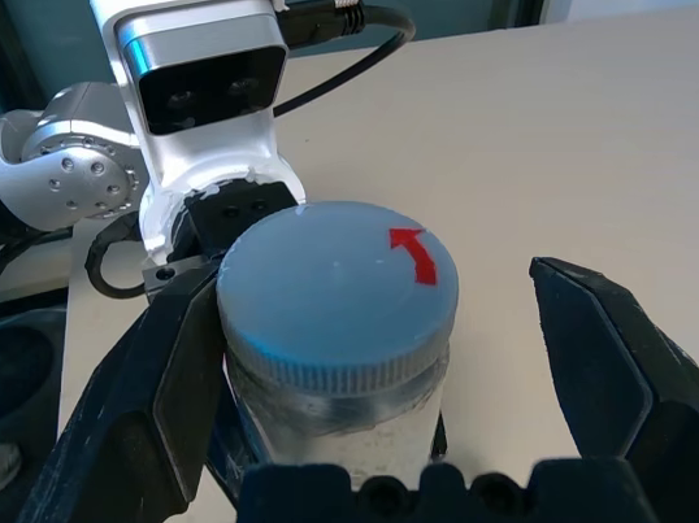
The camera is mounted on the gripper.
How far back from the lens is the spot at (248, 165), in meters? Roughly 0.195 meters from the viewpoint.
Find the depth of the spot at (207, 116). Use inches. Somewhere near 6.6 inches.
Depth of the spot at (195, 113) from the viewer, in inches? About 6.5 inches.
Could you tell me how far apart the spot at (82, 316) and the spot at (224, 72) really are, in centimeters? It comes to 29.1 centimeters.
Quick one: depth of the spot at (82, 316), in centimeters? It's about 37.5 centimeters away.
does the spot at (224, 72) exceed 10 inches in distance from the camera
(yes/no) no
